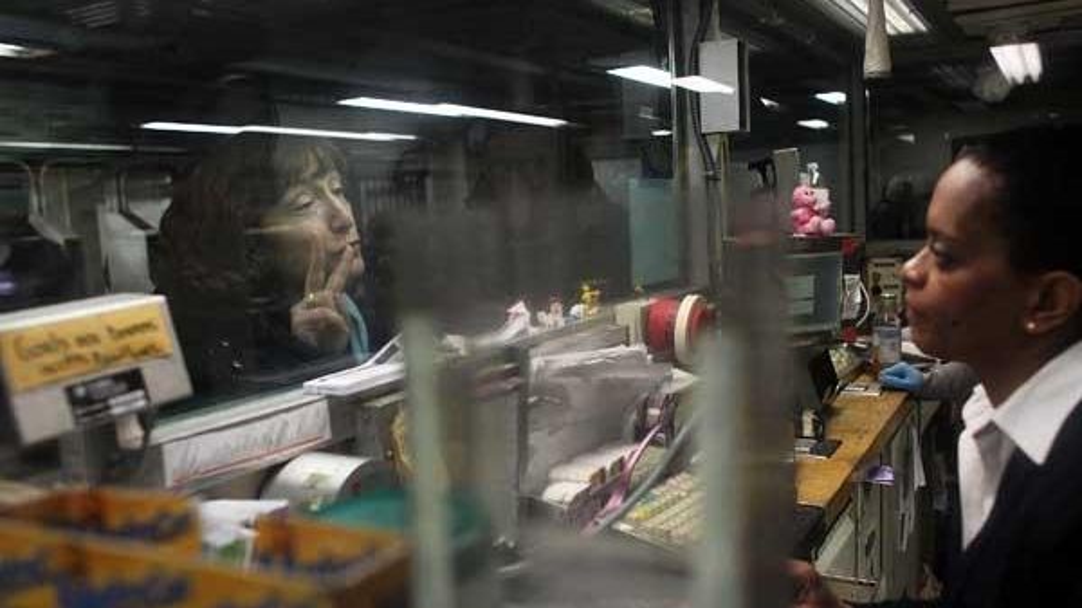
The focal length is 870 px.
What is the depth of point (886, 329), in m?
3.809
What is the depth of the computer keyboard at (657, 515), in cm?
85.3
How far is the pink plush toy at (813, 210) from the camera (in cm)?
351.6
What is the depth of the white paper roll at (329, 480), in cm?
136.5
